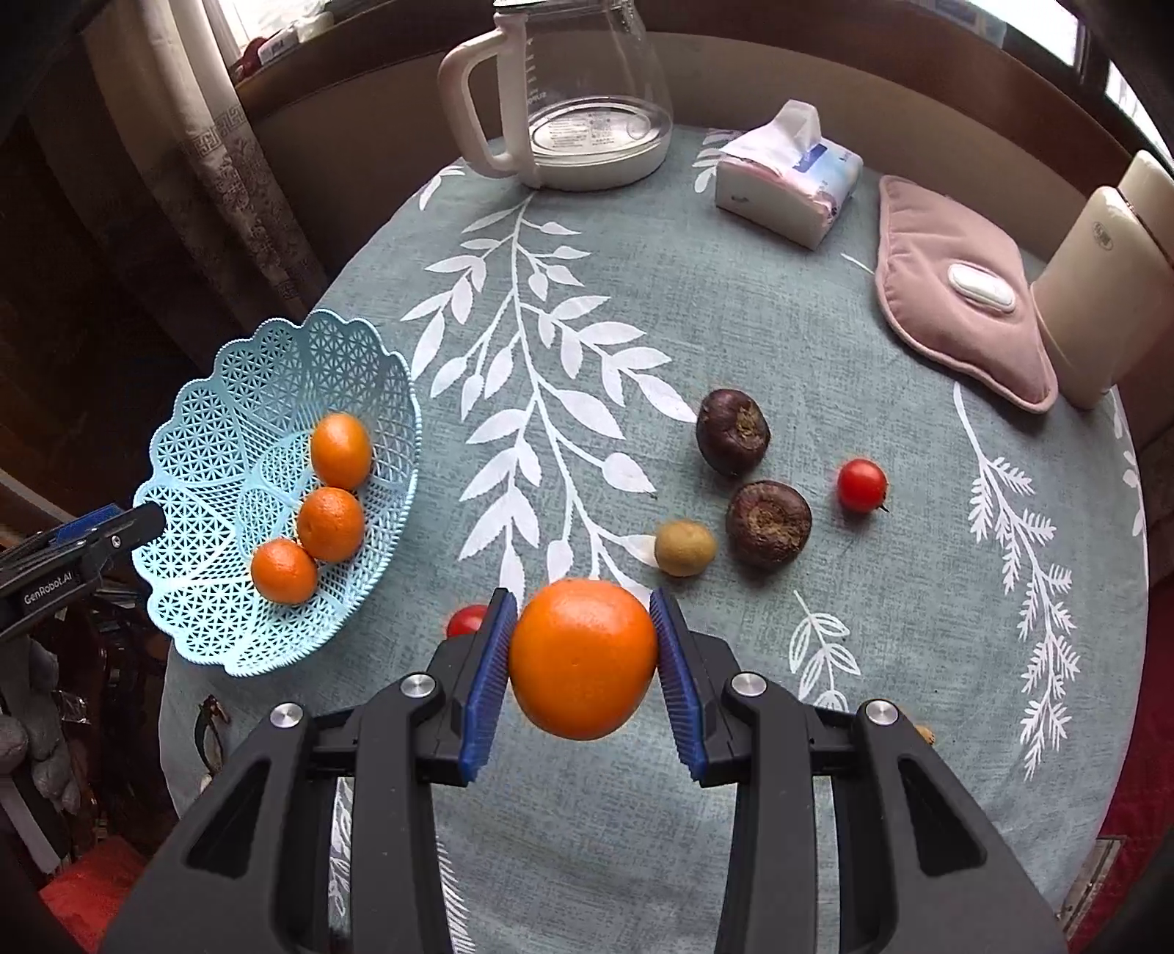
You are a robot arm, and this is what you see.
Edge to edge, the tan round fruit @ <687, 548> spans 2.8 cm.
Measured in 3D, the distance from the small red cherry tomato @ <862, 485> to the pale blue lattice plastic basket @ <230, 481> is 38.3 cm.
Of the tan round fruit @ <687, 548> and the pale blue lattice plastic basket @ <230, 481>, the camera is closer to the tan round fruit.
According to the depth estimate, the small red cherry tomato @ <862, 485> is 19.4 cm from the camera.
